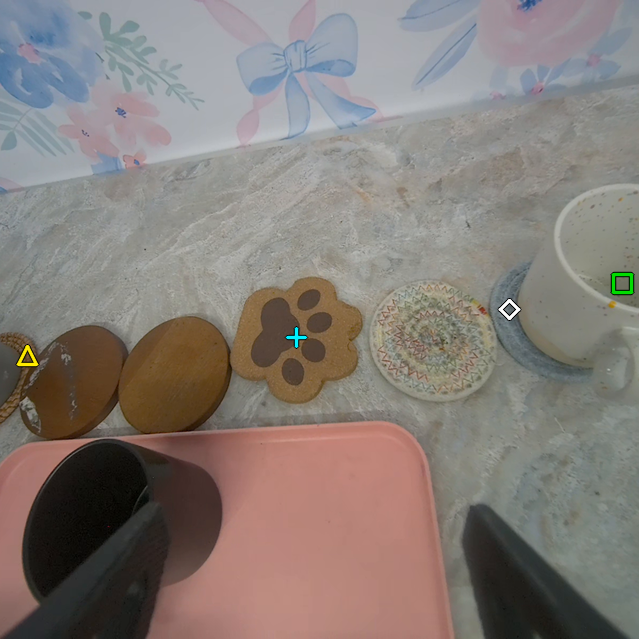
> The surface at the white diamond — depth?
30.6 cm.
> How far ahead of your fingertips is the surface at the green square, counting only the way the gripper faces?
19.4 cm.
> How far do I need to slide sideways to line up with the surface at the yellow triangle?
Left 30.1 cm.
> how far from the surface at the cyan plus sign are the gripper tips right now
24.1 cm.
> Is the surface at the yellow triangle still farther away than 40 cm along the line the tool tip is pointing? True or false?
False.
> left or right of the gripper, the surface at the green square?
Right.
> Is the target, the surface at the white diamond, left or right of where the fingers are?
Right.
